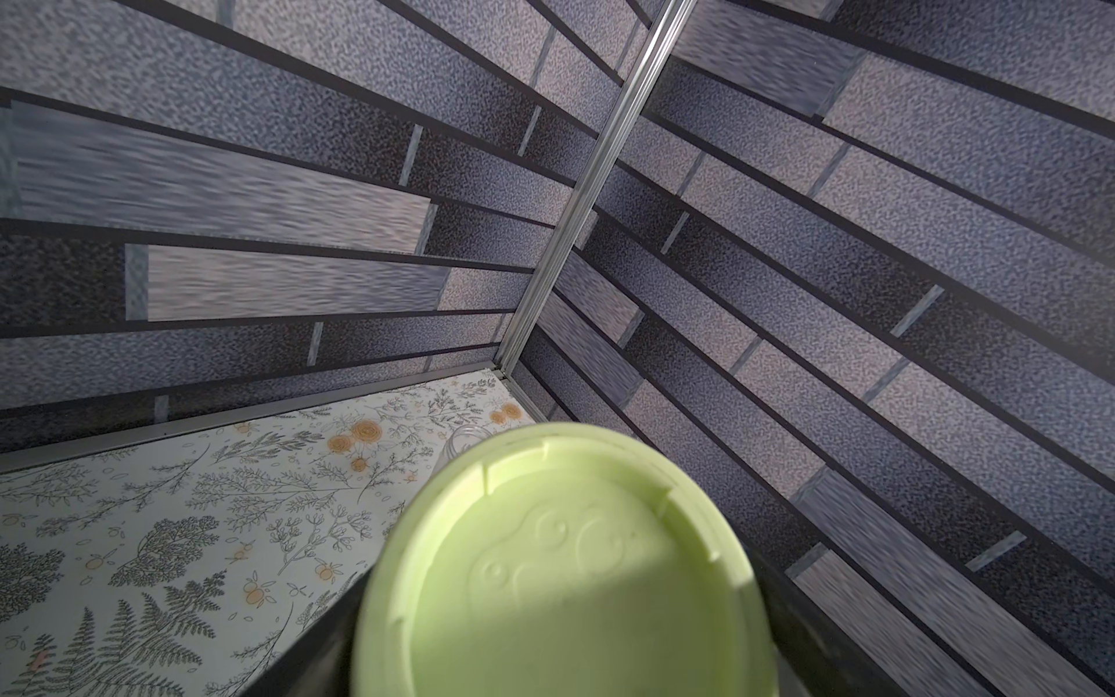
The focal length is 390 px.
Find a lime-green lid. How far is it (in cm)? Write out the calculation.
Location: (560, 560)
Edge pixels: (381, 560), (748, 560)
Span in the image = 748 - 381 = 367 px
Physical span ~ 7.3 cm
Distance = focal length * physical span / span in the image = 390 * 7.3 / 367 = 7.8 cm
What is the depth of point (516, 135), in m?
0.578
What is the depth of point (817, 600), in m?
0.587
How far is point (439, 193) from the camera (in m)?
0.545
